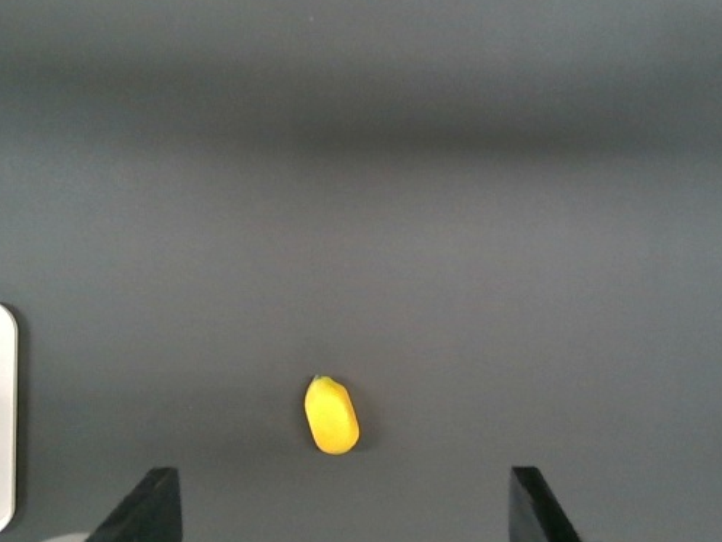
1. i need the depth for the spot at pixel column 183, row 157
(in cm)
60.7 cm.
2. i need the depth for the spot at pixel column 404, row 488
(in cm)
61.9 cm.
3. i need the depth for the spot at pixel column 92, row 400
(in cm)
62.3 cm.
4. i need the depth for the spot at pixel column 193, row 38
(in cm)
60.4 cm.
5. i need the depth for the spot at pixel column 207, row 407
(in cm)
61.9 cm.
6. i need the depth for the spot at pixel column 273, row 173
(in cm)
60.6 cm.
